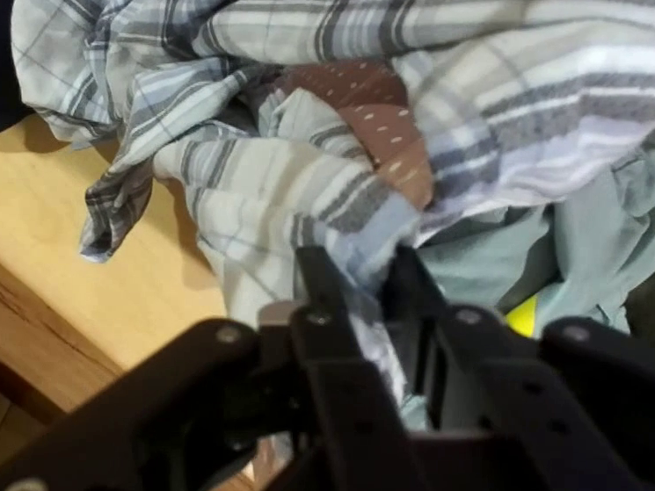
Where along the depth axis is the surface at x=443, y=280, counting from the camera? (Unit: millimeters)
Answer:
346
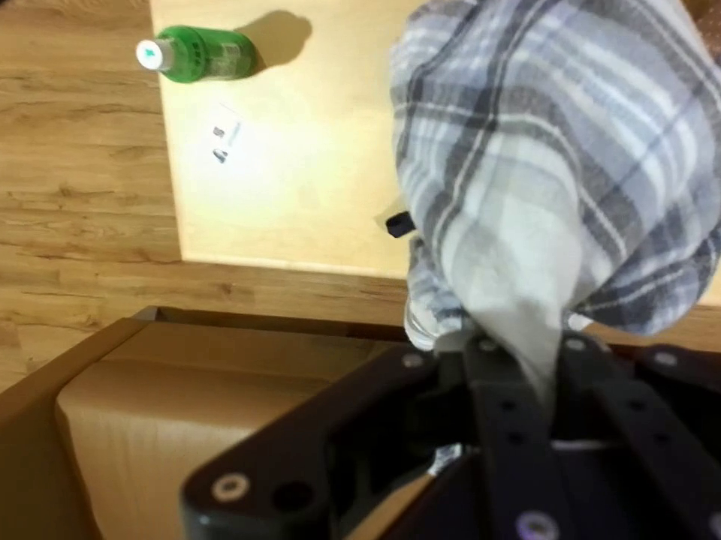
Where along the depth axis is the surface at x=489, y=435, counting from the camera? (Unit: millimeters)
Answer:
88
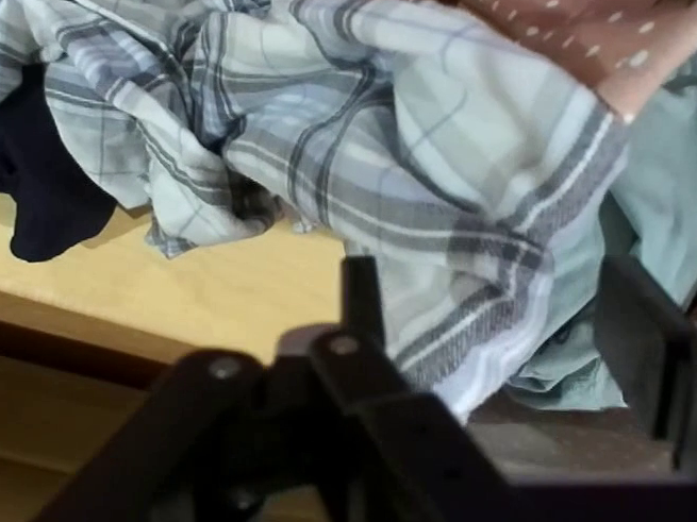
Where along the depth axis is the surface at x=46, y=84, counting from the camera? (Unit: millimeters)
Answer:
515
